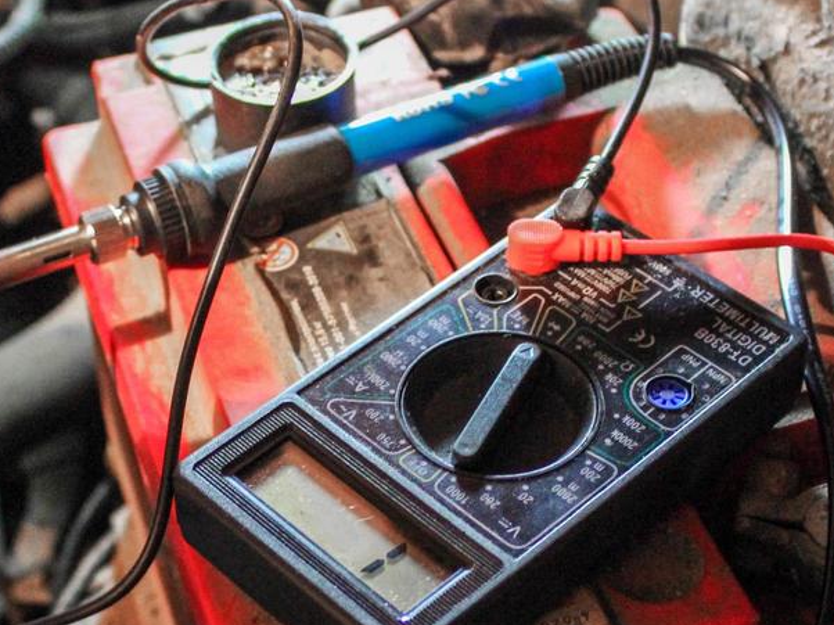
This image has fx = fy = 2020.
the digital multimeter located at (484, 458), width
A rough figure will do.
6cm
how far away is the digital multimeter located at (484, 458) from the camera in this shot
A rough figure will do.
39cm
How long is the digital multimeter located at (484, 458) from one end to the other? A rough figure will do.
12cm
